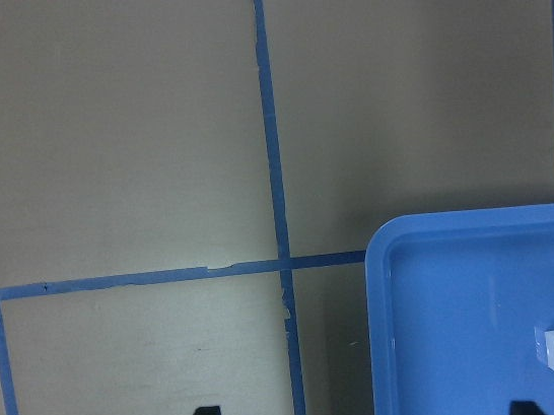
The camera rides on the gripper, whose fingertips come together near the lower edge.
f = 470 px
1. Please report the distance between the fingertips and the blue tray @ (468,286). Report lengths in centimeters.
26.2 cm
